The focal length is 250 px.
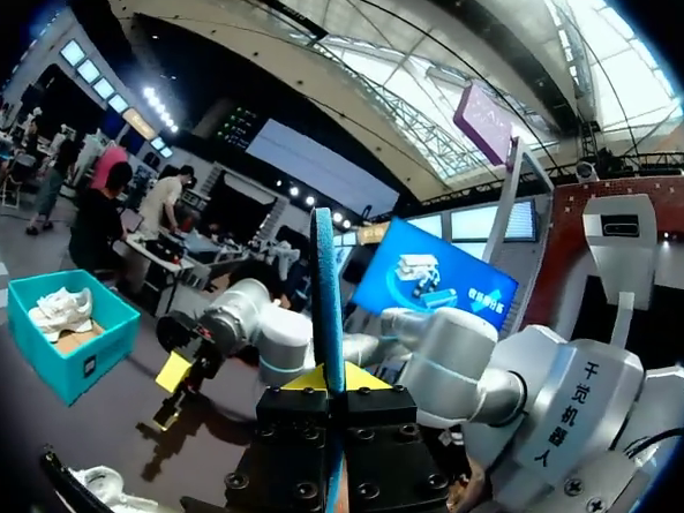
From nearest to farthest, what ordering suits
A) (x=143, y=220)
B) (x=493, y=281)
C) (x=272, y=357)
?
(x=272, y=357) → (x=493, y=281) → (x=143, y=220)

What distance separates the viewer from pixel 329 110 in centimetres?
518.0

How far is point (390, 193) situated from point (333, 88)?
10.937 ft

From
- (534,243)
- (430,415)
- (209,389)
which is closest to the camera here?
(430,415)

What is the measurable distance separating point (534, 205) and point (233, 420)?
3.258 m

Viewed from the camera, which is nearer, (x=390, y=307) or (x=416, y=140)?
(x=390, y=307)

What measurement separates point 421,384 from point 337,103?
6.184 meters

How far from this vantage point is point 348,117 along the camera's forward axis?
5257 millimetres

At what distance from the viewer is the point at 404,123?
5.215 meters

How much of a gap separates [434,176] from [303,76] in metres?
4.220

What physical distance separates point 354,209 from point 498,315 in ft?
18.393

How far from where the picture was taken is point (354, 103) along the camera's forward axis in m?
5.166

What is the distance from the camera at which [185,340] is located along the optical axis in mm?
274

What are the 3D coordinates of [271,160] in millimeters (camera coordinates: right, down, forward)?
(-1851, -2556, 5946)

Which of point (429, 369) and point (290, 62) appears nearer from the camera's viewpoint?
point (429, 369)

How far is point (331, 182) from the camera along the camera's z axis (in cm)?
640.4

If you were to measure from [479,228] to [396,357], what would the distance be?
3179mm

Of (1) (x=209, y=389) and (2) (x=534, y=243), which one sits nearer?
(1) (x=209, y=389)

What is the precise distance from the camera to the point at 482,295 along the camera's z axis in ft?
4.750

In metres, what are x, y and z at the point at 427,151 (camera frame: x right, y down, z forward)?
(2.129, -2.652, 5.466)

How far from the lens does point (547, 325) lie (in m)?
1.555

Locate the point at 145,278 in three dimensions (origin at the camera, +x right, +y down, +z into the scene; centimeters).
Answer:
(-236.5, 22.6, 223.9)

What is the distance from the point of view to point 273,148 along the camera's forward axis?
588.0 cm
